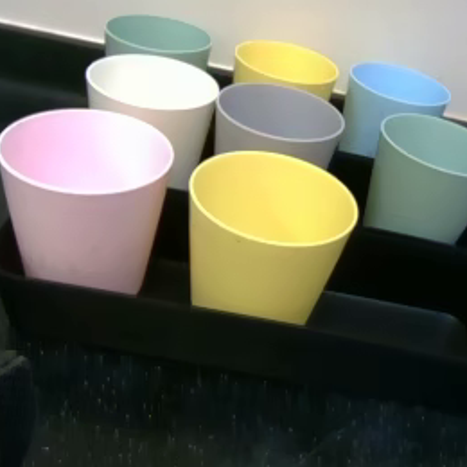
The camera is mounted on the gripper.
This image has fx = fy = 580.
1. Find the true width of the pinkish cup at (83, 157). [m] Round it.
Around 0.07 m.
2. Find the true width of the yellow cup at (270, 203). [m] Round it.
Around 0.07 m.
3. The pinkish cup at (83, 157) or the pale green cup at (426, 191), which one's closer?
The pinkish cup.
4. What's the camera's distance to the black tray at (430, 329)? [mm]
Around 340 mm.
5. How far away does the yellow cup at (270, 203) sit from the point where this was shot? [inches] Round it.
Around 12 in.
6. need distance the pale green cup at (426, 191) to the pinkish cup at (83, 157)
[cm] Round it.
Around 18 cm.
